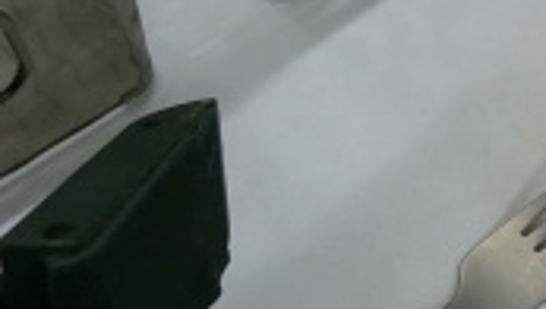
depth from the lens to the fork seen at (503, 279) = 18.7 centimeters
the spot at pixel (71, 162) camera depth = 21.2 centimeters
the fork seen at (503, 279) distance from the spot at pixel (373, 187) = 4.6 centimeters
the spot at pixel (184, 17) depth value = 23.8 centimeters
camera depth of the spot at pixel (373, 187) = 20.4 centimeters
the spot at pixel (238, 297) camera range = 19.0 centimeters
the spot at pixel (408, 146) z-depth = 21.0 centimeters
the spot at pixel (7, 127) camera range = 19.5 centimeters
